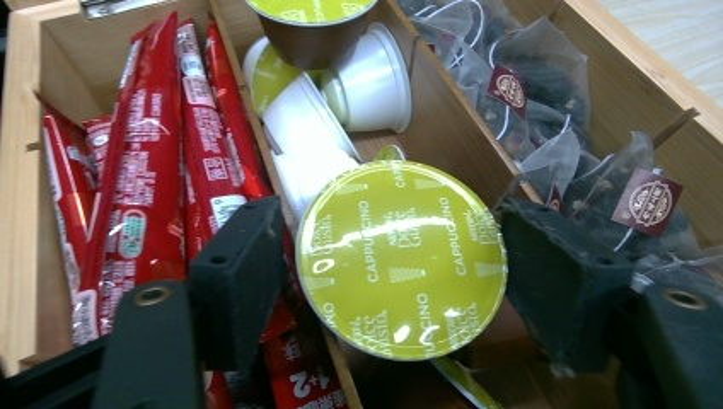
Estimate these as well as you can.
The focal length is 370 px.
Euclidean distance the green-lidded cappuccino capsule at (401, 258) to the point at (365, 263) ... 0.8 cm
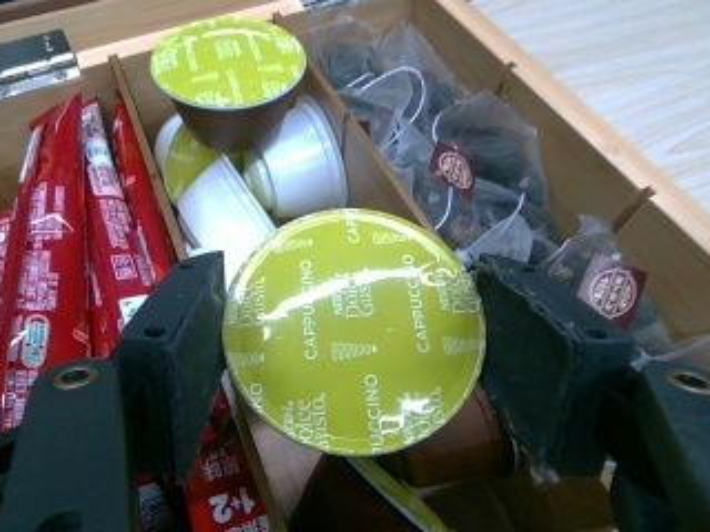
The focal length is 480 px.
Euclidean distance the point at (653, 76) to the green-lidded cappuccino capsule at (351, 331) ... 32.2 cm
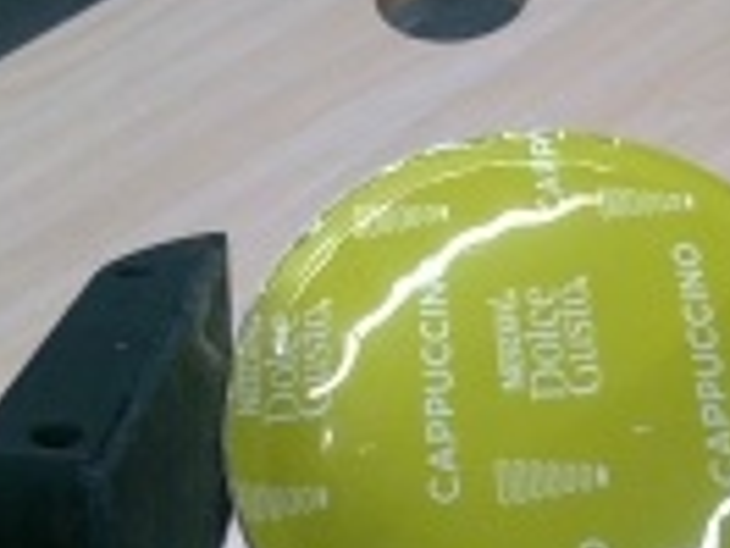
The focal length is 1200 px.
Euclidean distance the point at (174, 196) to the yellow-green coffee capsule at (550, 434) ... 27.7 cm
